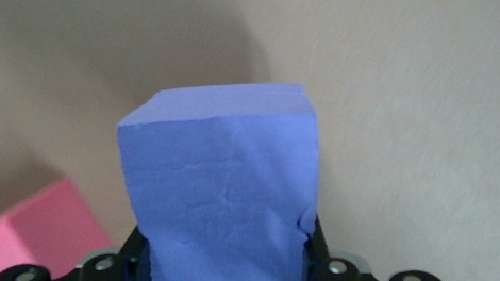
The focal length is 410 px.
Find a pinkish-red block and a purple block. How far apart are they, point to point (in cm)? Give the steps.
Pinkish-red block: at (49, 231), depth ≈ 21.7 cm
Purple block: at (219, 160), depth ≈ 12.1 cm
Offset across the image ≈ 11.3 cm
Depth offset = 21.7 - 12.1 = 9.6 cm
Total distance = √(offset across the image² + depth offset²) = √(11.3² + 9.6²) = 14.8 cm
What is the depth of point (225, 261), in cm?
12.7
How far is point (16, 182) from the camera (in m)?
0.257
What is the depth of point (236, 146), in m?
0.121
